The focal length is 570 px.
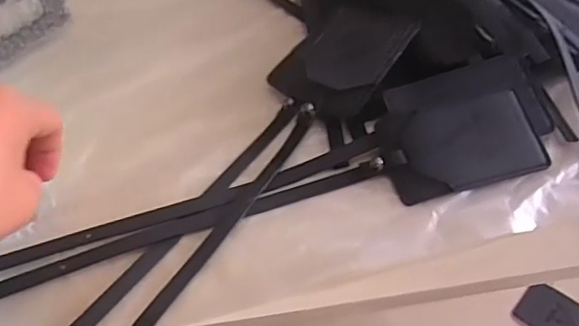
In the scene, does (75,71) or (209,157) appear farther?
(75,71)

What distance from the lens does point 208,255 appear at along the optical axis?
13.05 inches

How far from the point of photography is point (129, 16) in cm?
48.0

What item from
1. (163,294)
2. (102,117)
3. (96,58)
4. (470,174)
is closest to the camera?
(163,294)

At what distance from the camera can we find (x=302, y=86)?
0.40 m

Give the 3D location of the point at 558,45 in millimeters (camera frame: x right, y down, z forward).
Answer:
(182, -80, 393)

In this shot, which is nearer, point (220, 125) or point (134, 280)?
point (134, 280)

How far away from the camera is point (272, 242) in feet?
1.10

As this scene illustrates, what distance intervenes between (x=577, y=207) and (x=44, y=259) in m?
0.32

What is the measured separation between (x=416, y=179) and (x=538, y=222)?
7.4cm

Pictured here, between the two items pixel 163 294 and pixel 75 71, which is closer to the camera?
pixel 163 294

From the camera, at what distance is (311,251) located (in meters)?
0.33

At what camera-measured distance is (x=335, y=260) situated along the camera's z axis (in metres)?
0.33

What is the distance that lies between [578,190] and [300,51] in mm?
206

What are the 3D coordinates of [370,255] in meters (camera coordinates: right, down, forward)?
(0.047, 0.053, 0.327)

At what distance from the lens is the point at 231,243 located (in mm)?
336

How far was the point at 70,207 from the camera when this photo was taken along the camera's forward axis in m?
0.35

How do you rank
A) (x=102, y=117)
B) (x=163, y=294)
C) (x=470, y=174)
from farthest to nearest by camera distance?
1. (x=102, y=117)
2. (x=470, y=174)
3. (x=163, y=294)

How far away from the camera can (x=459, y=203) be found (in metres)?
0.35

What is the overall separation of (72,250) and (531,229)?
27.3 centimetres

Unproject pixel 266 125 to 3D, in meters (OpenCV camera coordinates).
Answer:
(-0.016, -0.026, 0.394)

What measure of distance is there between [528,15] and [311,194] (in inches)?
8.11

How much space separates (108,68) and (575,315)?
596mm
